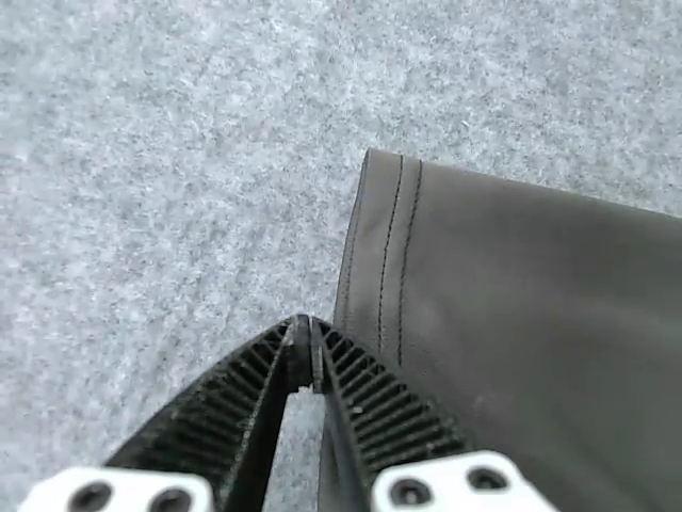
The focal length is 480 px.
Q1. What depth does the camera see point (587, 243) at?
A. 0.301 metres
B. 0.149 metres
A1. B

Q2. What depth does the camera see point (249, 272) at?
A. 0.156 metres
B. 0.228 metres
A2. A

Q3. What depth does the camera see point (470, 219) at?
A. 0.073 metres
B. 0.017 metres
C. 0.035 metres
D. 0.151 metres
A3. D

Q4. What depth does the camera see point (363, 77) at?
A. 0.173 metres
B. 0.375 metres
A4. A

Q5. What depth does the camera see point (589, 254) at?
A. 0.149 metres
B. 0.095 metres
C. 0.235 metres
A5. A

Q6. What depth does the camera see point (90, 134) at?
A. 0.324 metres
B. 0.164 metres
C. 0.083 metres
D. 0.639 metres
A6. B

